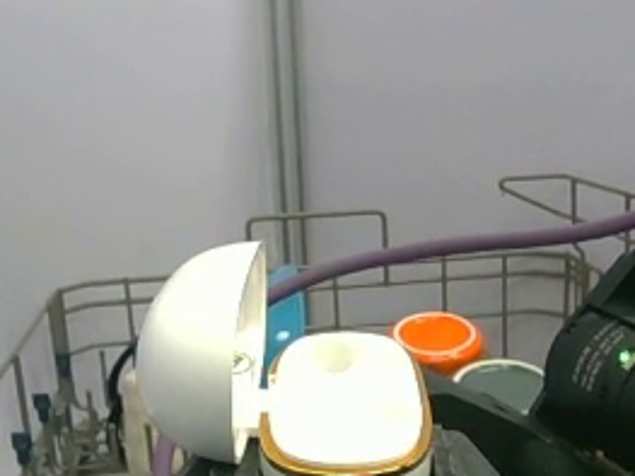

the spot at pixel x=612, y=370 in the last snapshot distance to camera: 309 mm
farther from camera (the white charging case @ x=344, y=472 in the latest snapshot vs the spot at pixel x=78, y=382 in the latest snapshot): the spot at pixel x=78, y=382 in the latest snapshot
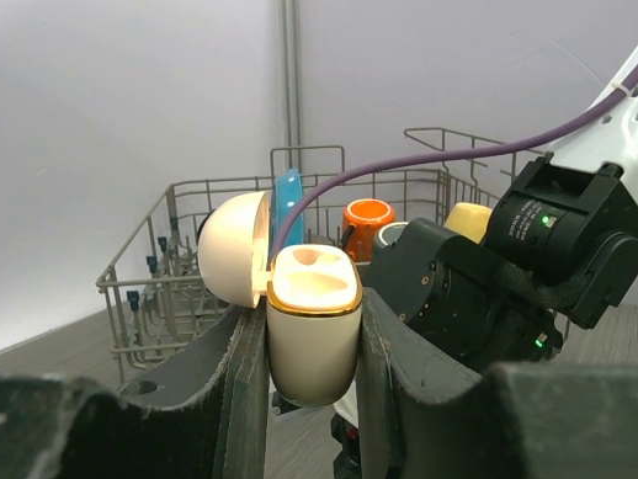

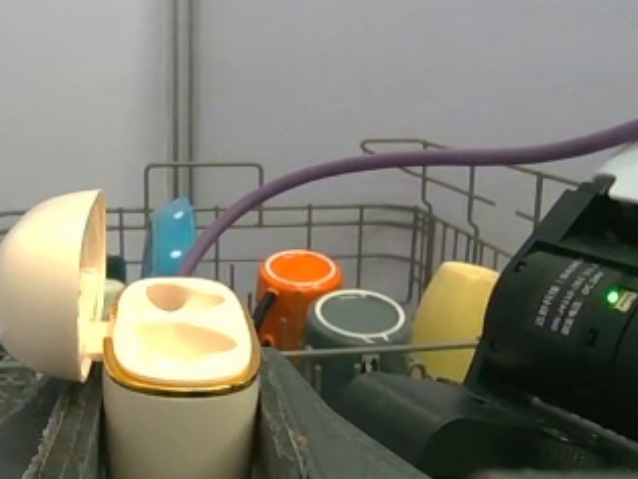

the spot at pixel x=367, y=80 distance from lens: 908 mm
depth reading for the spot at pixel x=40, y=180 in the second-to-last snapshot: 670 mm
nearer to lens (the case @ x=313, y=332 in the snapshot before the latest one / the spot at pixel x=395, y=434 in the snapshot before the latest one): the spot at pixel x=395, y=434 in the snapshot before the latest one
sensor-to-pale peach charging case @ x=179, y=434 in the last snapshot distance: 101 mm
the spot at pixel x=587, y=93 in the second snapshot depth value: 689 mm
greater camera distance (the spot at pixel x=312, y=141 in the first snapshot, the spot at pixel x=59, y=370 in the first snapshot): the spot at pixel x=312, y=141 in the first snapshot
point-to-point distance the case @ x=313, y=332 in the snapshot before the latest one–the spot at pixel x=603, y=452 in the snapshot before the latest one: 75 mm
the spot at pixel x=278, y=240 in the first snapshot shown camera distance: 1087 mm
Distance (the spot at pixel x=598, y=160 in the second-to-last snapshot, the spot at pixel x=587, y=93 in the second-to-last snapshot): 509 mm
